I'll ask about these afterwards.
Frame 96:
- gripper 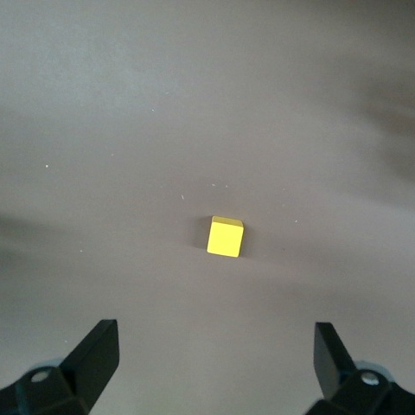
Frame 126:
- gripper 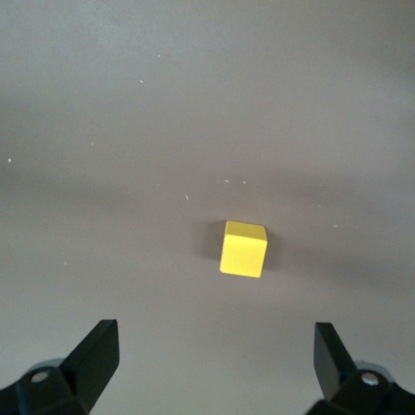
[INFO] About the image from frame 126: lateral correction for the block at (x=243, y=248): Right 1.6 cm
